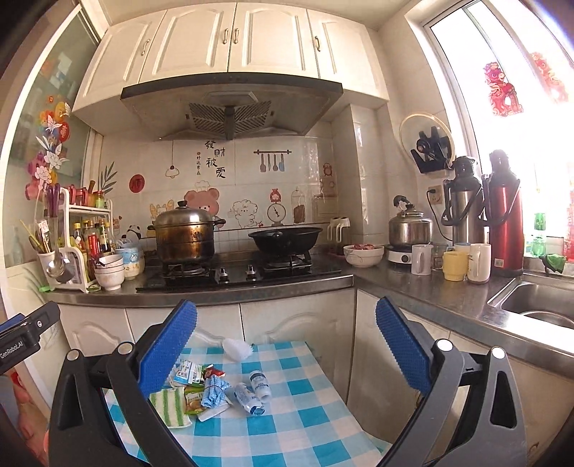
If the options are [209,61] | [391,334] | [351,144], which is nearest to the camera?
[391,334]

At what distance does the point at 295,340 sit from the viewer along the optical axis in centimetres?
72.4

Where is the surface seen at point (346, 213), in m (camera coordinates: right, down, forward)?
(0.324, -0.135, 1.205)

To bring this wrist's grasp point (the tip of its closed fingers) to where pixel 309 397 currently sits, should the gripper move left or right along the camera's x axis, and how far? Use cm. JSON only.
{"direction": "right", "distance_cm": 4.7}

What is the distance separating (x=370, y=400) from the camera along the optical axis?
0.630 meters

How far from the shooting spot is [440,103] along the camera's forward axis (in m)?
0.735

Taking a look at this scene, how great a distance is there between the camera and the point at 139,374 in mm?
55

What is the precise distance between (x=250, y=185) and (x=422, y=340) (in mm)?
1181

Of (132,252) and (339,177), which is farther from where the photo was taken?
(339,177)

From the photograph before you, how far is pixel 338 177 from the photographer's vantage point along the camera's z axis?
125.6cm

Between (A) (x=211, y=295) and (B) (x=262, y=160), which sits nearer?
(A) (x=211, y=295)

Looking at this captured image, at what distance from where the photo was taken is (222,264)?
3.293ft

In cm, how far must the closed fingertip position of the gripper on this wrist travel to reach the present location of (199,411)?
42.6

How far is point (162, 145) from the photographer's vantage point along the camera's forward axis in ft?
3.372

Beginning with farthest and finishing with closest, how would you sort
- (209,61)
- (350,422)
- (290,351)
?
(209,61) > (290,351) > (350,422)

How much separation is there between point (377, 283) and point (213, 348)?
22.25 inches

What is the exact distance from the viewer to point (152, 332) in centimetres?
7.6

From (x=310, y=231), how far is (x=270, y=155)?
1.827ft

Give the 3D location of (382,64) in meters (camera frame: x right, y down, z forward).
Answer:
(0.562, -1.043, 0.933)

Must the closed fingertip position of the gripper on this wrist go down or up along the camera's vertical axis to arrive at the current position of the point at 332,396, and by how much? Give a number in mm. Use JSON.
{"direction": "down", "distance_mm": 341}

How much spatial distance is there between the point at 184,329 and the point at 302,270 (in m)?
0.735

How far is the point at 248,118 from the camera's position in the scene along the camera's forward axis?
95.4 centimetres

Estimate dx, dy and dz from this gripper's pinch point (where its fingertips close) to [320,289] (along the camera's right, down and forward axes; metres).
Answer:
(0.103, 0.134, 0.583)

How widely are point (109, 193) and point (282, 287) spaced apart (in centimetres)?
115.0

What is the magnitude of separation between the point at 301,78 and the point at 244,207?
0.718 metres

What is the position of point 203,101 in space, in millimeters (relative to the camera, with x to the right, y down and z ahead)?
(-349, -558, 734)
